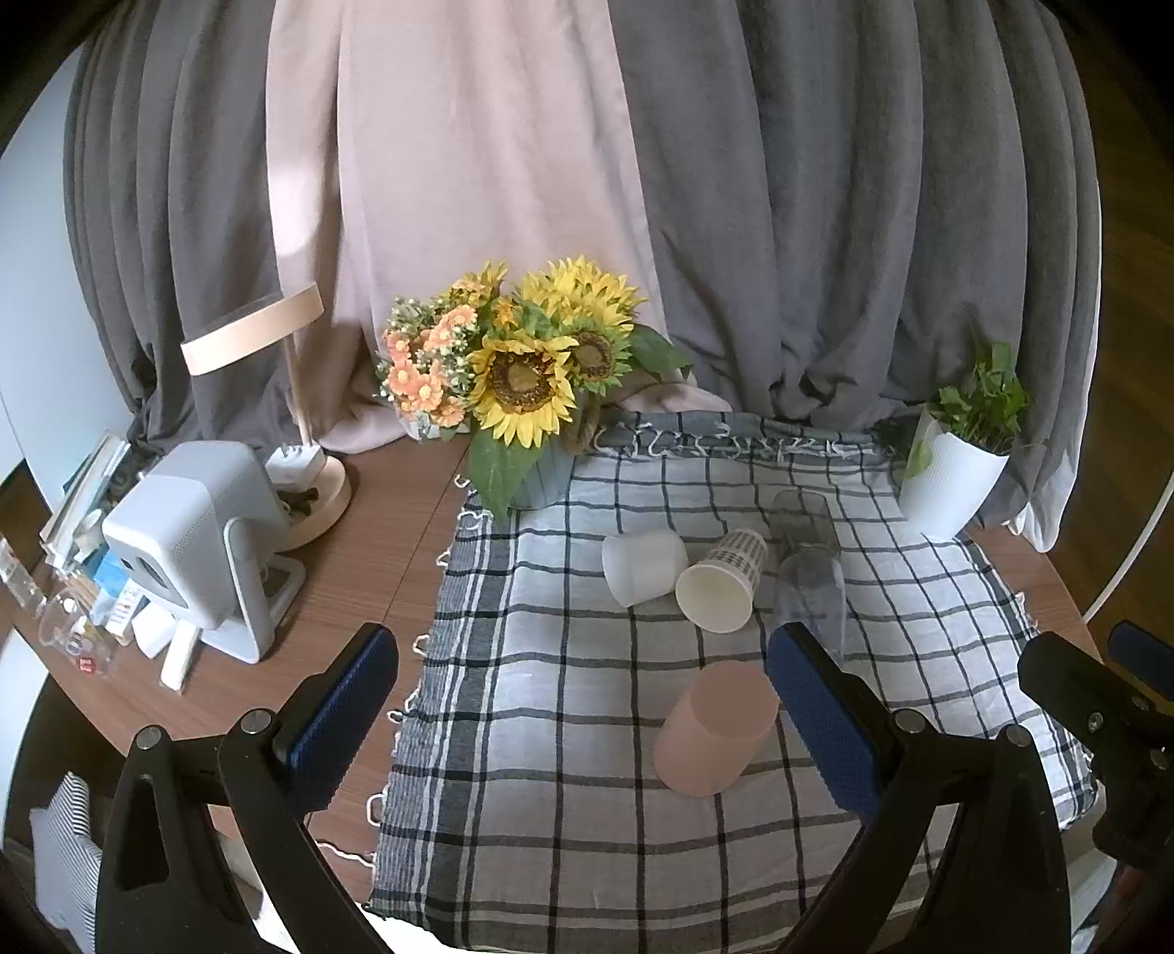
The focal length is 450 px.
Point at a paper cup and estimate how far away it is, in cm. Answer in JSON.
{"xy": [715, 591], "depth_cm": 37.2}
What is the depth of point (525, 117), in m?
0.37
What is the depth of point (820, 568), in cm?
36.7
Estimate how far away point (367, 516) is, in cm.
52.7
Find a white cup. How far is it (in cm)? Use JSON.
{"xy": [642, 564], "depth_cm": 38.9}
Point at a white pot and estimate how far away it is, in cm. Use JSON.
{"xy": [939, 501], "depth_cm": 44.0}
